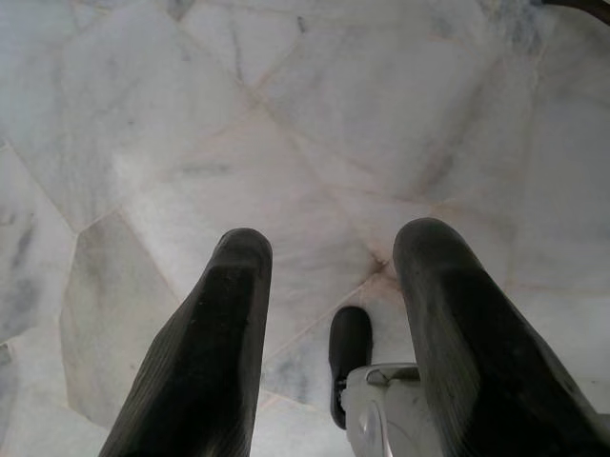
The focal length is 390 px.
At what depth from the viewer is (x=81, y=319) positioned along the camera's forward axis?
0.687m

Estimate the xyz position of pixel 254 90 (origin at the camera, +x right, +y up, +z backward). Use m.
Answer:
(-0.094, 0.246, -0.712)

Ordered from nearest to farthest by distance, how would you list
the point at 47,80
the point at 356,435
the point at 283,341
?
the point at 356,435, the point at 283,341, the point at 47,80

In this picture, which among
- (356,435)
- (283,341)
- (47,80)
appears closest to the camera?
(356,435)

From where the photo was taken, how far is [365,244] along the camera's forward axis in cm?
67.3

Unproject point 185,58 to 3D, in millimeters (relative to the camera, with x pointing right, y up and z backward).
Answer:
(-226, 311, -725)

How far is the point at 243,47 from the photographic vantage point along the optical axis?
722 mm

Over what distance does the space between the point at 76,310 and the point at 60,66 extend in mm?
463

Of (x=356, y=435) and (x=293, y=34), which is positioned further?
(x=293, y=34)

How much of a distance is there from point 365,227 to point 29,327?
2.040 feet

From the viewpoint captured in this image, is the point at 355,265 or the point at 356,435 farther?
the point at 355,265

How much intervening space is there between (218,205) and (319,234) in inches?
7.38

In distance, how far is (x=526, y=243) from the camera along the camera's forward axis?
67.1 cm

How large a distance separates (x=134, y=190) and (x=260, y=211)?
0.235m

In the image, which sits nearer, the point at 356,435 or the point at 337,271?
the point at 356,435

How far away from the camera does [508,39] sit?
0.710m

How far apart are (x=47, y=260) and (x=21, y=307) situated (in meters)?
0.093

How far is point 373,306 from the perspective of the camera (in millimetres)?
664

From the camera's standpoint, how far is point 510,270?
2.189 ft

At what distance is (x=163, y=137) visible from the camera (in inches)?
28.06

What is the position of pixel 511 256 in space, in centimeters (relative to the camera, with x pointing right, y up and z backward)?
(35.5, -5.5, -66.9)

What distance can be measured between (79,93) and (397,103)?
23.37 inches

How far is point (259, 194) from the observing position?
2.267 ft
